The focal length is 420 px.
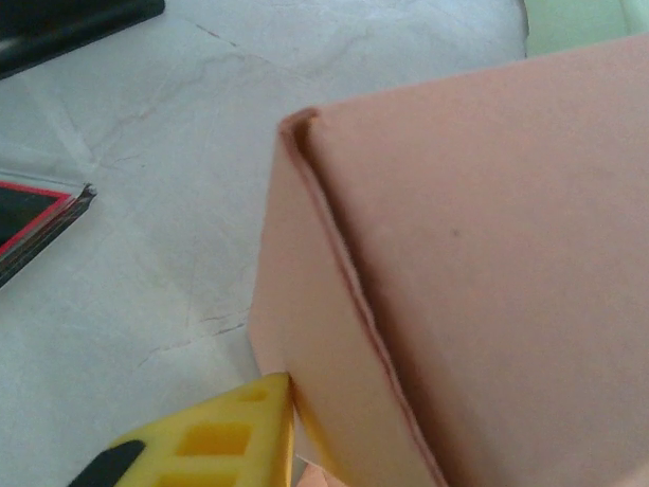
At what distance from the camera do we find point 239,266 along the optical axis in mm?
135

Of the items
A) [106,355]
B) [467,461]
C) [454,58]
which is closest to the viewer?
[467,461]

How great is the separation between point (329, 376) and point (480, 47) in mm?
184

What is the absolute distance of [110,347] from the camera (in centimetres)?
11.8

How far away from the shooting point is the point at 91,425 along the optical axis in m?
0.111

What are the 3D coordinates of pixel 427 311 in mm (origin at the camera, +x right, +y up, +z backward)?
(12, -8, -47)

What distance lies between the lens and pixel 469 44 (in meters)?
0.193

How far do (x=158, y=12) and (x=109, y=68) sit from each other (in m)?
0.031

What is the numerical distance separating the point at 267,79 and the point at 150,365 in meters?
0.110

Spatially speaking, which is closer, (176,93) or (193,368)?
(193,368)

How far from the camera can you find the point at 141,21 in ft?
0.508

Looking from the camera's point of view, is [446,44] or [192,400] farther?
[446,44]

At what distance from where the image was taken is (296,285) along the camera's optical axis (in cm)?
7.1

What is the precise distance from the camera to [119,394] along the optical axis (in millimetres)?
115

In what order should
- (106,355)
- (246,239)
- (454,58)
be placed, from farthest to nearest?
(454,58)
(246,239)
(106,355)

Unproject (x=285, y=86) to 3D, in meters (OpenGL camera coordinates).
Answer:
(-0.015, 0.061, -0.161)

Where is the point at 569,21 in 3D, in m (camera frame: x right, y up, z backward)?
(0.111, 0.100, -0.186)

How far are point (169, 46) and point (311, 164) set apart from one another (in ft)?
0.431

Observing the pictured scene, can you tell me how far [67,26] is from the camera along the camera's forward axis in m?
0.138

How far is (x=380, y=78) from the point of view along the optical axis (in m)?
0.173

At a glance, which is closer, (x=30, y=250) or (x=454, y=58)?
(x=30, y=250)

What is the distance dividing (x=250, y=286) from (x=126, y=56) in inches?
3.78

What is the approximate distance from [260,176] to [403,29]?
0.333ft
